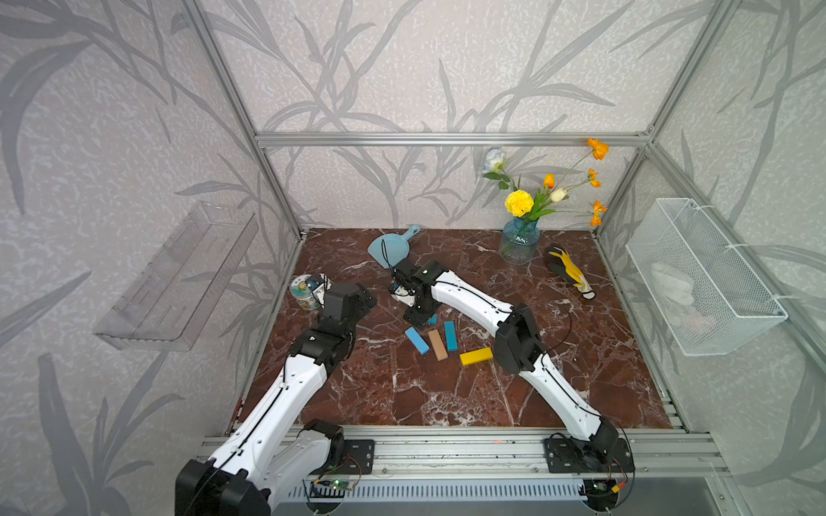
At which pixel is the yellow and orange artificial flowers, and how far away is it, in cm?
(527, 197), 88.7 cm
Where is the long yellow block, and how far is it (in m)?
(467, 357), 0.911 m
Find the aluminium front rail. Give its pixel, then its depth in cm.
(459, 453), 76.7 cm
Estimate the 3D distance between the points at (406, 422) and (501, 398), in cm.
25.4
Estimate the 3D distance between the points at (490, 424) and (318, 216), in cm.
92.7
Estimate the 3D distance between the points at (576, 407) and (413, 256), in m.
0.701
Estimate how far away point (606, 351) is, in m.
0.927
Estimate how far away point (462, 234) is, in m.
1.230
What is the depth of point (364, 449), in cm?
75.6
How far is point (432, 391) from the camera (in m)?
0.853
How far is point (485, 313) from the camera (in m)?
0.639
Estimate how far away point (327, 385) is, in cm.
86.4
